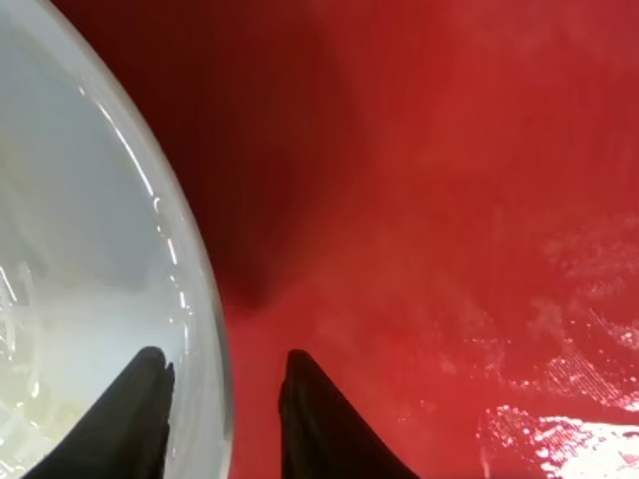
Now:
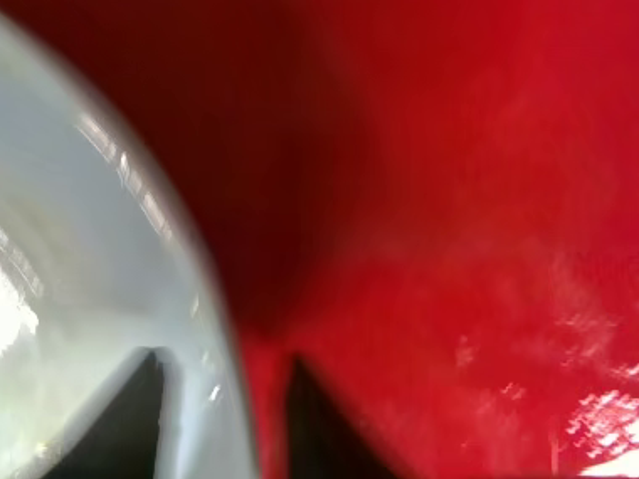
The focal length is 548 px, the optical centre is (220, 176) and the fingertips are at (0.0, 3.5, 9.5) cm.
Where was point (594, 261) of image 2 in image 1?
[494, 288]
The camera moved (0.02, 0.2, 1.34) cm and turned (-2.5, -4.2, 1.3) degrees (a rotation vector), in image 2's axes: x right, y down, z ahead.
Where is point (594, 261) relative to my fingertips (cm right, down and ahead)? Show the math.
Same point in image 1: (494, 288)
Lens distortion: small
With the camera's turn undone = (494, 288) rotated by (2.5, 4.2, -1.3) degrees = (546, 260)
Parallax in x = 546 - 594 = -48 px
Pixels from centre = 546 - 220 = 326 px
Depth = (focal length * move right - pixels from centre * move ahead) / parallax = (548 * 0.02 - 326 * 1.34) / (-48) = (10.96 - 436.84) / (-48) = -425.88 / (-48) = 8.9 cm
Right of the camera = (x - centre x) * depth / focal length = (594 - 220) * 8.9 / 548 = 6.1 cm
Down from the camera = (y - centre y) * depth / focal length = (261 - 176) * 8.9 / 548 = 1.4 cm
Offset = (right, down, depth) - fingertips = (6.1, 1.4, 8.9) - (0.0, 3.5, 9.5) = (6.1, -2.1, -0.6) cm
Between the fingers? no
